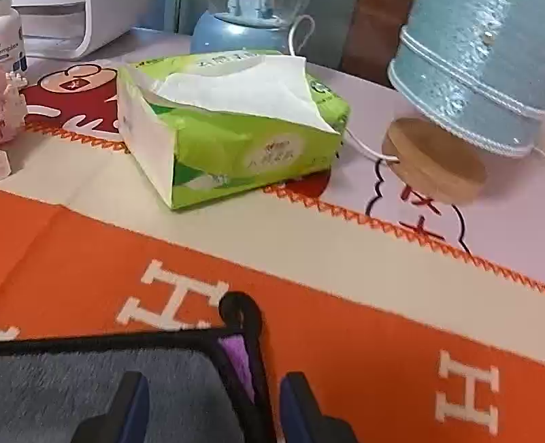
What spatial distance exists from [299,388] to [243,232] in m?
0.15

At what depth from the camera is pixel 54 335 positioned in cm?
17.9

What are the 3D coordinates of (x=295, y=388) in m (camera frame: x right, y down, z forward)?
(0.007, 0.044, 0.106)

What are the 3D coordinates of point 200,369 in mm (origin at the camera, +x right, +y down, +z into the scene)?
(-30, 64, 170)

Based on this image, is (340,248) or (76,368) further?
(340,248)

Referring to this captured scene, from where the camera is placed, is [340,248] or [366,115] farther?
[366,115]

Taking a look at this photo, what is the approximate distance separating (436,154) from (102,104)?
11.47 inches

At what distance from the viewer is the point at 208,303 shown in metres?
0.21

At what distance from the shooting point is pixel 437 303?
24.6 cm

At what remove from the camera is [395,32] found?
0.48m

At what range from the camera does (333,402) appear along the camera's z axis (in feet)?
0.61

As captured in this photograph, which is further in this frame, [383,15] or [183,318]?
[383,15]

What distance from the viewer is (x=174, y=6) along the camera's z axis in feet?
1.61

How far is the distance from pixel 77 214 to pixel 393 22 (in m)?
0.45

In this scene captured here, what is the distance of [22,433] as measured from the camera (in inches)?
5.20

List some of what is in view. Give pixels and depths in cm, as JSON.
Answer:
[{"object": "green tissue box", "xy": [233, 125], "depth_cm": 22.9}, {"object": "blue lamp", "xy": [490, 29], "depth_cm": 22.5}]

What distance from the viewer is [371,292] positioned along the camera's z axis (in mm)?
240

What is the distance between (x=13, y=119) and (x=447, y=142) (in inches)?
14.09
